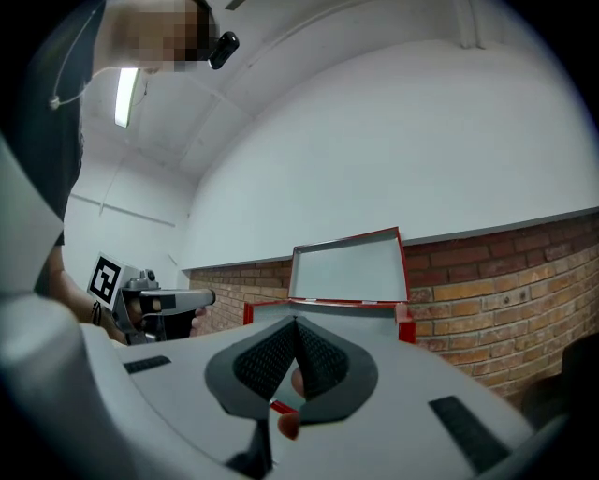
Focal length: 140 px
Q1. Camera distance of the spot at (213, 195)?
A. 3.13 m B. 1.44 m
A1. B

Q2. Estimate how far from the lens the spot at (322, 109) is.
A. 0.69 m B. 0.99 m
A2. A

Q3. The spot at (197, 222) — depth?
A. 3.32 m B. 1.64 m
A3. B

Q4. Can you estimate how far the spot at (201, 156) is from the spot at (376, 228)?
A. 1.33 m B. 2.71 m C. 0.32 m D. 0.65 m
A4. B

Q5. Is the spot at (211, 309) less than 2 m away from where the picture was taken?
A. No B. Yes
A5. B

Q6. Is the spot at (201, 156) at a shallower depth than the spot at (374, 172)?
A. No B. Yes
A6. A

